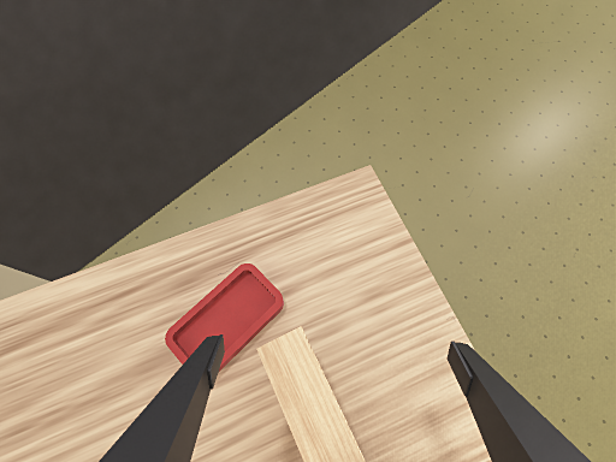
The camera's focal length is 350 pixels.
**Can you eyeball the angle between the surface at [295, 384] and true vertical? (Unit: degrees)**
Approximately 90 deg.

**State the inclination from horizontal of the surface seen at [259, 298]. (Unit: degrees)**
Approximately 0 deg.

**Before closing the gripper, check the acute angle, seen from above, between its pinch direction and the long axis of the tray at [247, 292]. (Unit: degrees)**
Approximately 46 deg.

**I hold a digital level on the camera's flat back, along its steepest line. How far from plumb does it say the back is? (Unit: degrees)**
Approximately 68 deg.

